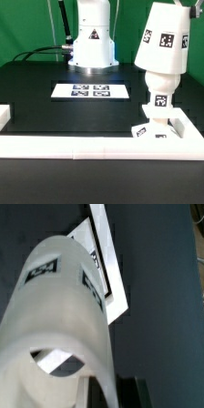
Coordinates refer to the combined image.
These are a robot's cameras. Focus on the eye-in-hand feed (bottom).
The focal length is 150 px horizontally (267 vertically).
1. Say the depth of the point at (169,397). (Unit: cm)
35.3 centimeters or so.
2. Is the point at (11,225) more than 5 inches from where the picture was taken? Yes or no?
Yes.
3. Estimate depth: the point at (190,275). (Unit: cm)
It's roughly 31.0 centimeters from the lens.
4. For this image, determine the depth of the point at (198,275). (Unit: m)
I'd estimate 0.312 meters.
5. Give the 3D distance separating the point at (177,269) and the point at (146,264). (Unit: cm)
About 6.3 centimeters apart.
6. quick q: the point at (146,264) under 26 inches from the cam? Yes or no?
Yes.
